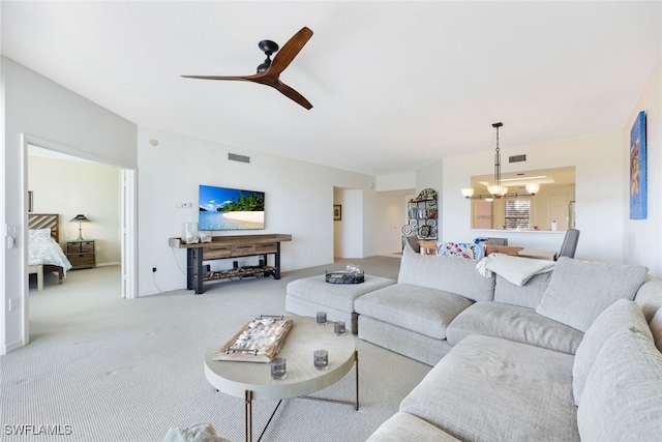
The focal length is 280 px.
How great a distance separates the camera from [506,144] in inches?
210

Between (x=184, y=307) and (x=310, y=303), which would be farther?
(x=184, y=307)

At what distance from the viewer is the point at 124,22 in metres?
2.07

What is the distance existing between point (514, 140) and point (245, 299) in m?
5.30

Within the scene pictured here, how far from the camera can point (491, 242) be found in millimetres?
5234

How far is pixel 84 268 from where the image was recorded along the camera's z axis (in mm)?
6492

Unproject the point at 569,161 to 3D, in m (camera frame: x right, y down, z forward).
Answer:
(4.24, -1.05, 5.03)

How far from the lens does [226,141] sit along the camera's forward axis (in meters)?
5.18

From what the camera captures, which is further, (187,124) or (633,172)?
(187,124)

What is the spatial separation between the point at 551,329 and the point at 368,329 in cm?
137

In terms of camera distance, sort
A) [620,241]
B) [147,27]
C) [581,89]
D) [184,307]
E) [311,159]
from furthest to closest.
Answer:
[311,159], [620,241], [184,307], [581,89], [147,27]

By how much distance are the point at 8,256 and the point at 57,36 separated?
1.93 m

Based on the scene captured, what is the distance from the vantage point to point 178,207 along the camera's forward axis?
15.6ft

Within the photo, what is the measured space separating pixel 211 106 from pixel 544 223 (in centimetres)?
1010

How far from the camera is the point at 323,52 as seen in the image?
7.94 feet

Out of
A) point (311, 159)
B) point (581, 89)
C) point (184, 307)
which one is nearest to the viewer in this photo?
point (581, 89)

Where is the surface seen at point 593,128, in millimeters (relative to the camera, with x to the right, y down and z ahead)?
(4111, -1443, 4434)

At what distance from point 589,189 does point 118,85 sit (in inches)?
276

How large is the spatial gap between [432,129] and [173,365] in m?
4.46

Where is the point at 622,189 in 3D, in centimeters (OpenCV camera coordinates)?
(467, -50, 454)

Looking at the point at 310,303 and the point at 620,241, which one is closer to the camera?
the point at 310,303

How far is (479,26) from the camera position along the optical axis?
2088 mm

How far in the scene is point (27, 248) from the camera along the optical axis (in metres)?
2.71
